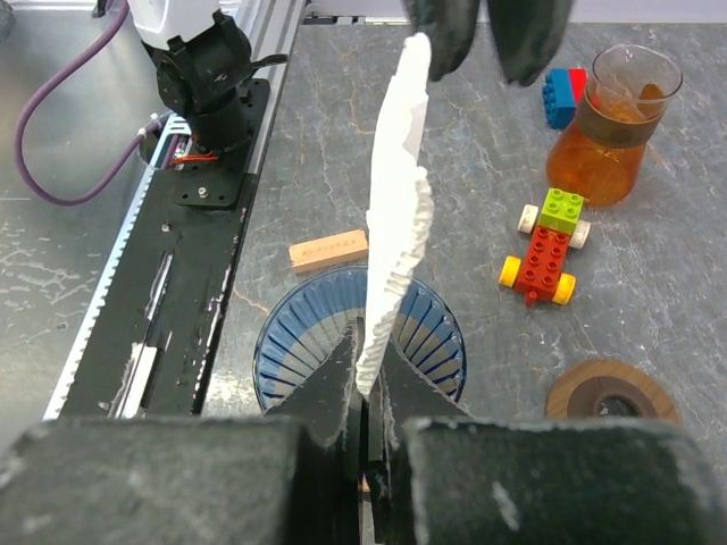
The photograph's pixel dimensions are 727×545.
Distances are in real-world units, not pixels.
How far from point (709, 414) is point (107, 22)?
0.861 metres

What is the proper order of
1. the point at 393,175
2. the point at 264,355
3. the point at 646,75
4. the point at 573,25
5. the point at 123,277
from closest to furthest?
the point at 393,175, the point at 264,355, the point at 646,75, the point at 123,277, the point at 573,25

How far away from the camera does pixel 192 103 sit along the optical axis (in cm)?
46.8

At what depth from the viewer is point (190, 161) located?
1.784ft

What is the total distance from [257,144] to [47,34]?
0.403 metres

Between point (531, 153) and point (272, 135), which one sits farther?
point (272, 135)

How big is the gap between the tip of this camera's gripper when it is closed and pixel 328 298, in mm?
90

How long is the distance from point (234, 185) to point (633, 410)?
0.426m

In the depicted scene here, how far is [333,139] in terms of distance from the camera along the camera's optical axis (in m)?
0.563

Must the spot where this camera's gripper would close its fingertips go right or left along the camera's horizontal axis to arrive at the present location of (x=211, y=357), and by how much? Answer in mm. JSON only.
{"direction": "left", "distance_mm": 137}

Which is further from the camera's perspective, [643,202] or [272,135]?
[272,135]

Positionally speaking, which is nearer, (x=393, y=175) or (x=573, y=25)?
(x=393, y=175)

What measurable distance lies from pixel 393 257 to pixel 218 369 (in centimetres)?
39.0

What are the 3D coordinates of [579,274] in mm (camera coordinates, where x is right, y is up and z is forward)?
(202, -2, 454)

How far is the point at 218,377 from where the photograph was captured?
1.405 ft

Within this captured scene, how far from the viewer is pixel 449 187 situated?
516 millimetres

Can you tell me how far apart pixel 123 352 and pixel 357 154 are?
0.310 m

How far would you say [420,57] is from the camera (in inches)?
3.45

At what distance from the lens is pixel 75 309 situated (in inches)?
18.45

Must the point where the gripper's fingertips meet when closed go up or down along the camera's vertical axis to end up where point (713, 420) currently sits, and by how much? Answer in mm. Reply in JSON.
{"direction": "down", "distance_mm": 100}

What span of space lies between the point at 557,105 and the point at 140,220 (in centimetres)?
46.3

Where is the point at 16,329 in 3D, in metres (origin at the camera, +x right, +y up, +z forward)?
(-0.325, -0.054, 0.462)

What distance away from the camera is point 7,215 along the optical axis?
21.05 inches

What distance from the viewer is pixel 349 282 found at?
0.767 ft

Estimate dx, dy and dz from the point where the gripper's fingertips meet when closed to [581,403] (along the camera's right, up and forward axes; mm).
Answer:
(170, -86, 231)

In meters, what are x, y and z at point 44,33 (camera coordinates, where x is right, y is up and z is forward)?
(-0.452, 0.339, 0.700)

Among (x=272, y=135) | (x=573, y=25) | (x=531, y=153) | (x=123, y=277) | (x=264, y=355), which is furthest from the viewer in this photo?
(x=573, y=25)
